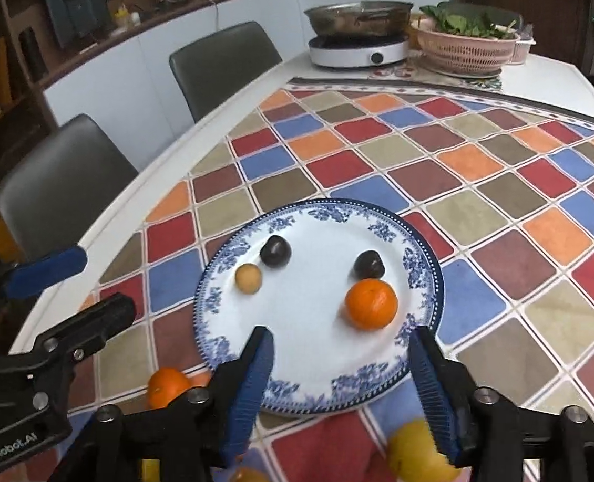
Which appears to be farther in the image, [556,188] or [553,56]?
[553,56]

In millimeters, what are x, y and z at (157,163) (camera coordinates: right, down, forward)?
(-252, -138, 534)

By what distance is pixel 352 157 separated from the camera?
1.352 feet

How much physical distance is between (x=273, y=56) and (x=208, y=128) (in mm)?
506

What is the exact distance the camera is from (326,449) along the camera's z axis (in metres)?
0.189

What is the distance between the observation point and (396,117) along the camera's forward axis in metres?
0.471

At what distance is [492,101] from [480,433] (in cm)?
59.8

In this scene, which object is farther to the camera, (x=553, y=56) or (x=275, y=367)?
(x=553, y=56)

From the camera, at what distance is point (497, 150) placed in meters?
0.369

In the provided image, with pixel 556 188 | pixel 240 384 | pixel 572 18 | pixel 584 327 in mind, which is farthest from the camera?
pixel 572 18

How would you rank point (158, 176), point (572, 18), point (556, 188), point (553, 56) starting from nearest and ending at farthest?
point (556, 188) < point (158, 176) < point (572, 18) < point (553, 56)

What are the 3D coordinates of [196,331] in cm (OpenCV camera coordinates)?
(-8.8, 7.6, 26.4)

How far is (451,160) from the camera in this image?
370 mm

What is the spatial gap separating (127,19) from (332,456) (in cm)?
161.6

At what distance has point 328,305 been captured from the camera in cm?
26.7

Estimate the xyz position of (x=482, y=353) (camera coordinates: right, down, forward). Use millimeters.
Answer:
(139, 86, 207)

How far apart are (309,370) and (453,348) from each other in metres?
0.112

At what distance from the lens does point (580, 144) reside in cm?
35.3

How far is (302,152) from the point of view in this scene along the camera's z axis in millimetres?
444

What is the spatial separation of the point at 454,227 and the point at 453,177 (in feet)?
0.283

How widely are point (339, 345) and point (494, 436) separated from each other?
0.618 ft

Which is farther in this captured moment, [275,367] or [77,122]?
[77,122]

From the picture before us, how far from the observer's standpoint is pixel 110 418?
68mm
